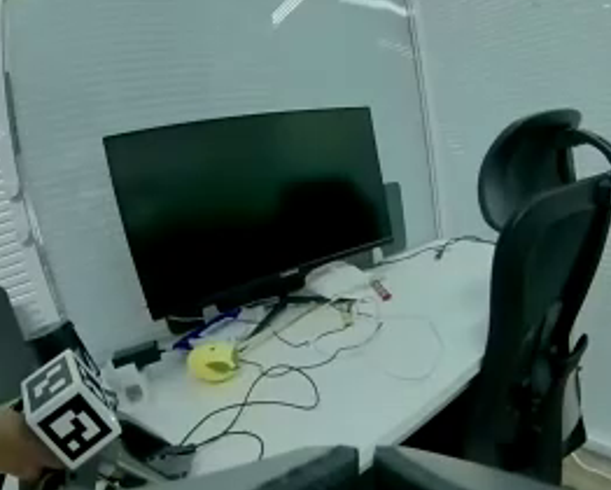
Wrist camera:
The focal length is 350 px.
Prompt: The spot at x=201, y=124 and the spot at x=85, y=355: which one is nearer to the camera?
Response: the spot at x=85, y=355

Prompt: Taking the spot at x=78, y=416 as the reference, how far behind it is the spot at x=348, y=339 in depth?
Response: 37.9 centimetres

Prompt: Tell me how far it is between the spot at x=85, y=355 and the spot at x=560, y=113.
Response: 78.9 centimetres

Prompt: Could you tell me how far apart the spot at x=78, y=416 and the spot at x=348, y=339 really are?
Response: 48.2 centimetres

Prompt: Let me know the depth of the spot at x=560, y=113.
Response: 44.5 centimetres

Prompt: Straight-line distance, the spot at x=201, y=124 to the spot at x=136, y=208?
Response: 21.2 centimetres

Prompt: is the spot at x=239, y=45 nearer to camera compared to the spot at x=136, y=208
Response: no

